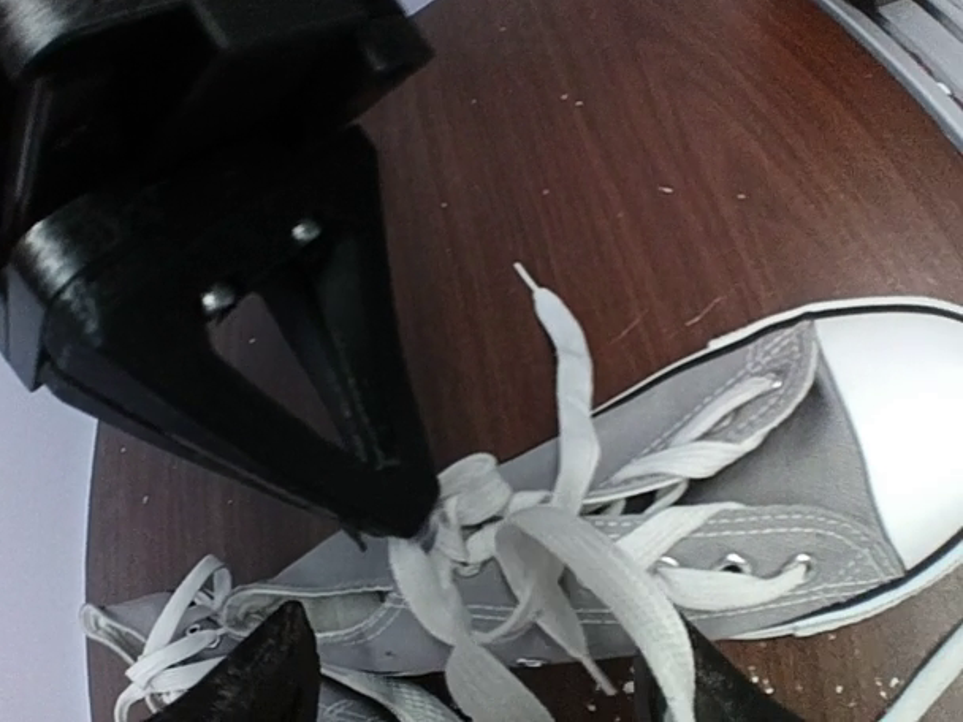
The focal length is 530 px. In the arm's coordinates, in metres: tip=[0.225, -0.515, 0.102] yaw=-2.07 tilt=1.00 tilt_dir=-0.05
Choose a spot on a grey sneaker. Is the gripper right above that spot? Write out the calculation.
Grey sneaker: pixel (767, 491)
Where the gripper would land: (544, 623)
Error right in the image ≈ 0.054 m
Error up in the image ≈ 0.026 m
Image right, in the arm's axes = (cos(yaw), sin(yaw)) = (cos(-2.07), sin(-2.07)) = (-0.479, -0.878)
Image up, in the arm's axes = (-sin(yaw), cos(yaw)) = (0.878, -0.479)
Move = error right · image right + error up · image up = 0.054 · (-0.479, -0.878) + 0.026 · (0.878, -0.479) = (-0.003, -0.060) m
Target = tip + move = (0.225, -0.515) + (-0.003, -0.060) = (0.222, -0.575) m
Length of the move = √((-0.003)² + (-0.060)²) = 0.060 m
Lined up (within 0.02 m)? 0.060 ≥ 0.02, so no
